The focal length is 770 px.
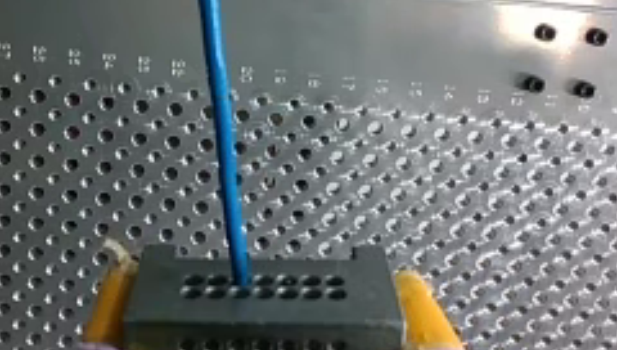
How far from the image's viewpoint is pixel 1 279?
47.9cm

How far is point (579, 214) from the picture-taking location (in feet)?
1.609

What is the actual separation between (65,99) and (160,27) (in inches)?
2.78

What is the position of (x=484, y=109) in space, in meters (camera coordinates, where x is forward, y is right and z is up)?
(0.465, 0.103, 0.039)

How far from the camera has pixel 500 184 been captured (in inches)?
18.90

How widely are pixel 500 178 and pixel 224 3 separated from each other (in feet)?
0.642

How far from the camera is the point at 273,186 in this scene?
0.470m

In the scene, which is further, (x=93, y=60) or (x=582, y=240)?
(x=582, y=240)

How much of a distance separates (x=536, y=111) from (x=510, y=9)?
63 mm

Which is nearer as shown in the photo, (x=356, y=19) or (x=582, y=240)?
(x=356, y=19)

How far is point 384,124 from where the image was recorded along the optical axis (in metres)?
0.463

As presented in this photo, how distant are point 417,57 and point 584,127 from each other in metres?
0.110

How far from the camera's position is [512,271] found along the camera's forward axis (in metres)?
0.500

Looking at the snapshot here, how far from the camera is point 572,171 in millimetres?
481

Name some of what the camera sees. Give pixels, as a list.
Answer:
- dark grey connector [260, 307]

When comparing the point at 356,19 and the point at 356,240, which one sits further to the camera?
the point at 356,240

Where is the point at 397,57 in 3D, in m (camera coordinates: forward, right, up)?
(0.452, 0.051, 0.068)

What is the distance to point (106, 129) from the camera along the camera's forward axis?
0.456 metres
